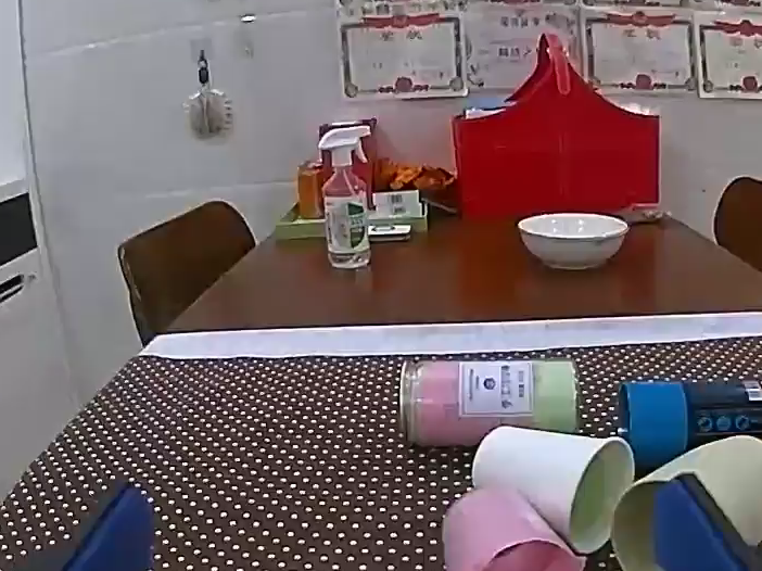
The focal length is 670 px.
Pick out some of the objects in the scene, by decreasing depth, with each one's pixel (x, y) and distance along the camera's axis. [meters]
red basket: [558, 144], 1.263 m
brown wooden chair: [165, 267], 1.025 m
clear spray bottle: [345, 201], 1.010 m
white bowl: [575, 241], 0.921 m
white paper cup: [576, 483], 0.358 m

